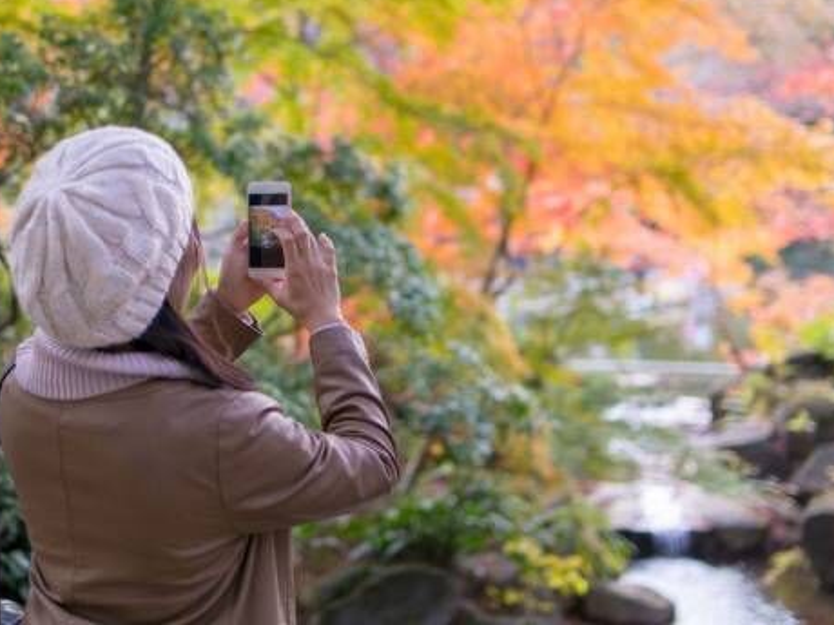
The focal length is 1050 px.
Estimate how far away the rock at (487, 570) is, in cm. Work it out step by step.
Edge pixels: (457, 568), (517, 568)
Real span ≈ 27.6 cm
Span in the image = 517 - 457 = 60 px
Depth = focal length × real span / span in the image = 1050 × 27.6 / 60 = 483.0 cm
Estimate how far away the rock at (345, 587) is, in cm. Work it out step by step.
Edge pixels: (307, 603), (377, 566)
Real span ≈ 34.8 cm
Span in the image = √((377 - 307)² + (603 - 566)²) = 79 px
Depth = focal length × real span / span in the image = 1050 × 34.8 / 79 = 462.5 cm
